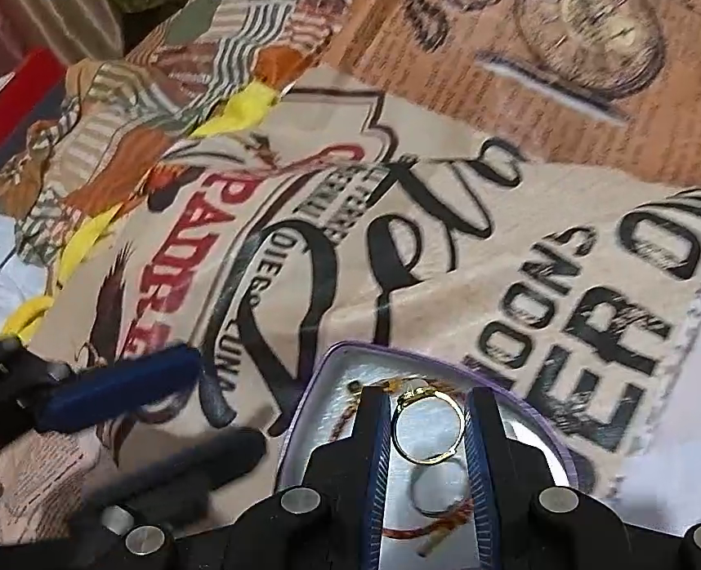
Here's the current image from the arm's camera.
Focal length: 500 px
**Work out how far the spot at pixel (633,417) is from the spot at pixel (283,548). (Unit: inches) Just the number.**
5.7

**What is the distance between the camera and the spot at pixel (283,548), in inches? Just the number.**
2.7

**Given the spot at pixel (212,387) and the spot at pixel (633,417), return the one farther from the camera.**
spot at pixel (212,387)

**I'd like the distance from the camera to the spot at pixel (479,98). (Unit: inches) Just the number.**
13.3

